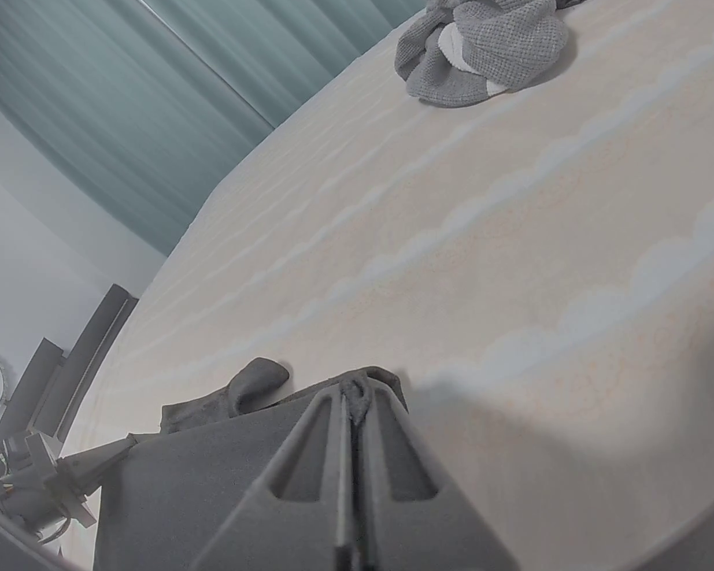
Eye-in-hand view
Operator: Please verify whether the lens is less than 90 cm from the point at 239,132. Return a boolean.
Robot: False
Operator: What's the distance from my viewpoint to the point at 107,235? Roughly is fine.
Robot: 192 cm
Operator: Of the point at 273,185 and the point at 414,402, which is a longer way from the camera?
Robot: The point at 273,185
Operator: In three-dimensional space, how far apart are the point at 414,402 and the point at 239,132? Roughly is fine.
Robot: 175 cm
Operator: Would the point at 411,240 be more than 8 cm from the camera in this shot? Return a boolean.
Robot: True
